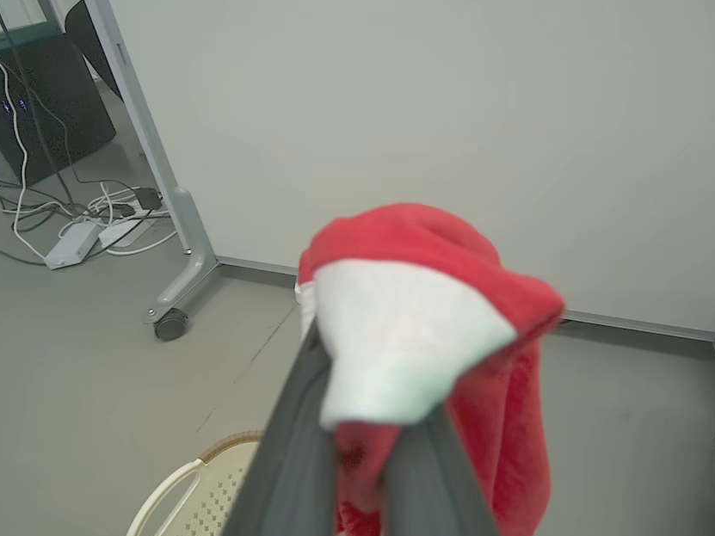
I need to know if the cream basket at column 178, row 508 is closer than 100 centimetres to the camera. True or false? true
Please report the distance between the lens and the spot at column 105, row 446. 66.3 centimetres
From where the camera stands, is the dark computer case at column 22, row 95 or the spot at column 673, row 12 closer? the spot at column 673, row 12
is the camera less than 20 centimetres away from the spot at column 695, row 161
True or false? false
